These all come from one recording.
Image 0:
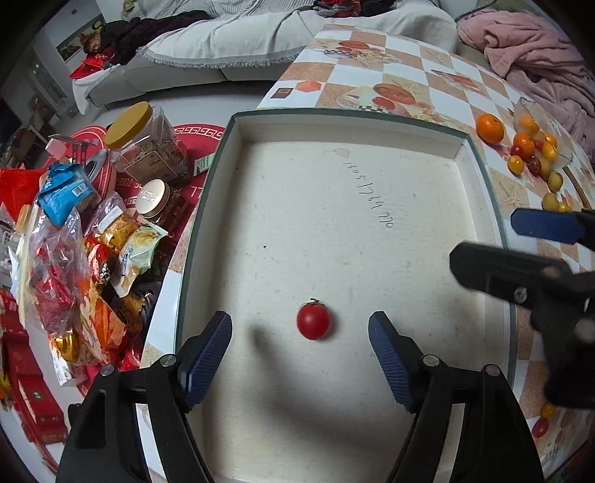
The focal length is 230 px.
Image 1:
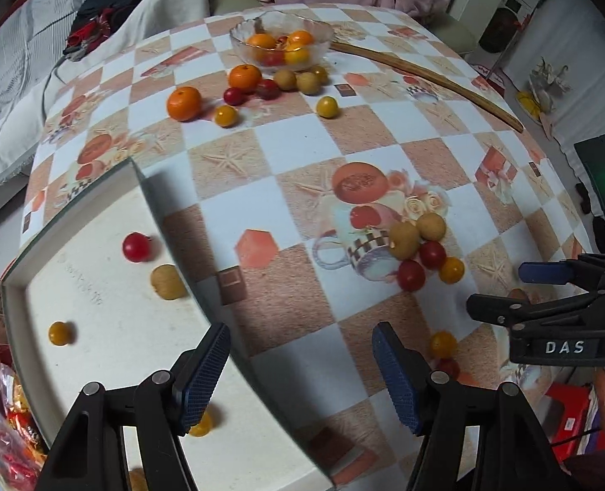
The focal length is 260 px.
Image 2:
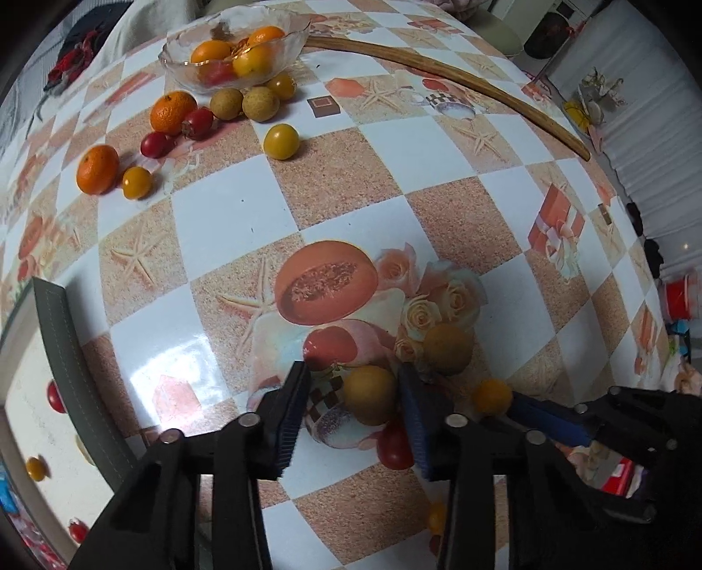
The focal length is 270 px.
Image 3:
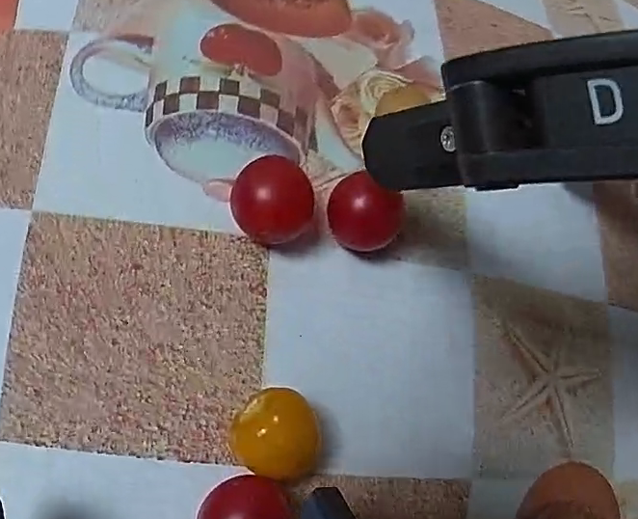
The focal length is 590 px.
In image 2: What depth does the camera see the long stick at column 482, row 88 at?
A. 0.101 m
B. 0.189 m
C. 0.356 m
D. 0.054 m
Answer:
B
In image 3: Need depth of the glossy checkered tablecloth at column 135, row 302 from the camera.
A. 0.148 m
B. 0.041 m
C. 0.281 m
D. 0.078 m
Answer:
A
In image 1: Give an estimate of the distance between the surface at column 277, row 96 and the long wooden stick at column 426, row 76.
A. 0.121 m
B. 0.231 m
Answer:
B
